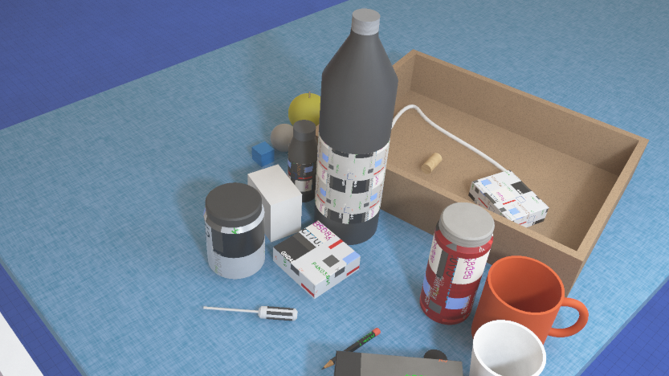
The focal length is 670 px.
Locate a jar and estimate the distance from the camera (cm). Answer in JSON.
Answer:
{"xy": [234, 230], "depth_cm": 77.3}

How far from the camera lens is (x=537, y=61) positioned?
4.190 ft

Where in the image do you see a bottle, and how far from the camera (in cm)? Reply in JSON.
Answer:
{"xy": [355, 132], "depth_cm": 76.3}

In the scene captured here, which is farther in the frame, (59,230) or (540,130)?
(540,130)

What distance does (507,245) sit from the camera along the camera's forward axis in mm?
843

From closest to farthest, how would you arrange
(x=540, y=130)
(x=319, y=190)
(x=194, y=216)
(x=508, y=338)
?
(x=508, y=338) < (x=319, y=190) < (x=194, y=216) < (x=540, y=130)

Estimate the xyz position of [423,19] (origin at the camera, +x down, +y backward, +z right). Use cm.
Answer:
(-34.7, -137.6, 18.4)

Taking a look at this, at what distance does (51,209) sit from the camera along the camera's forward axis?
2.968ft

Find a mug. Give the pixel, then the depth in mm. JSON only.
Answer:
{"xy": [526, 295], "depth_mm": 794}

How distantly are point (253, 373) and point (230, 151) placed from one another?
0.39 m

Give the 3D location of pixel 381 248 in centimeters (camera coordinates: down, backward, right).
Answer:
(8.0, -88.7, 6.2)

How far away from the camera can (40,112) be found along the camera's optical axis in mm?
2595

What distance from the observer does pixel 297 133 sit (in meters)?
0.87

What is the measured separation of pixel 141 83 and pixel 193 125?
0.15 metres

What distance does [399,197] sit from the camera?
0.91m

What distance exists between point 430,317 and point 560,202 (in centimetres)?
30.8

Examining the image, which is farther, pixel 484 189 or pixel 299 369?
pixel 484 189

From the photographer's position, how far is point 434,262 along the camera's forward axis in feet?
2.45

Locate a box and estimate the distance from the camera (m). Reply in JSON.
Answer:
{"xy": [316, 259], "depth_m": 0.829}

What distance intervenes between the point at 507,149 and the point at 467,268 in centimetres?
38.9

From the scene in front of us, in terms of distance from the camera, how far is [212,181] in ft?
3.17
